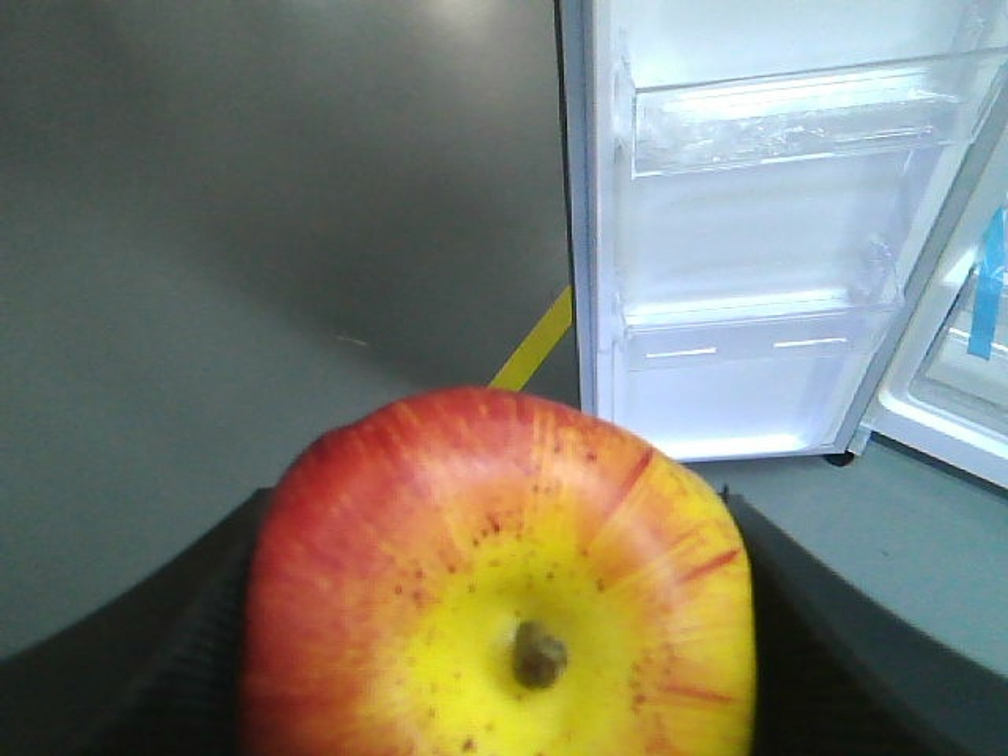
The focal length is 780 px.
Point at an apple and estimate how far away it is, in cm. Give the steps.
Position in the image: (489, 575)
Endpoints: (251, 571), (748, 571)
Span in the image = 748 - 251 = 497 px
Physical span ≈ 6.0 cm
Depth = focal length · physical span / span in the image = 780 · 6.0 / 497 = 9.4 cm
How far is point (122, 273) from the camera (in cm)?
163.5
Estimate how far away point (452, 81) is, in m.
1.932
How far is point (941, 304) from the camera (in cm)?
95.6
